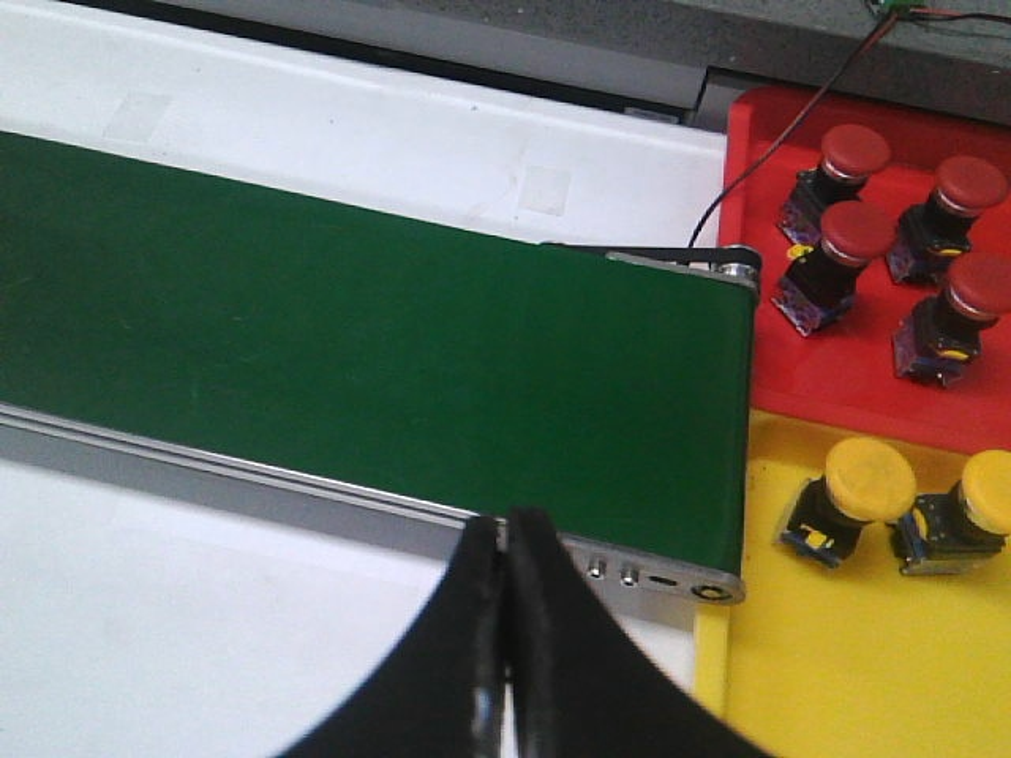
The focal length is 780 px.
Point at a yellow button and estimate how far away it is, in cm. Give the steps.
Location: (869, 477)
Edges: (826, 479), (913, 479)
Span in pixels = 913 - 826 = 87 px
Real span ≈ 3.6 cm
Depth = focal length × real span / span in pixels = 780 × 3.6 / 87 = 32.3 cm
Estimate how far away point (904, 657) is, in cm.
36.4
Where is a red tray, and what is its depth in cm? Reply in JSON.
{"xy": [833, 378], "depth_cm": 44.4}
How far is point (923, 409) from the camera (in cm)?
43.5
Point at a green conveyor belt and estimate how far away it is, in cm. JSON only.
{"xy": [395, 354], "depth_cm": 35.9}
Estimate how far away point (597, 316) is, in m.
0.376
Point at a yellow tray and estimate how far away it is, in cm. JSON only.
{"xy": [861, 659], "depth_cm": 36.3}
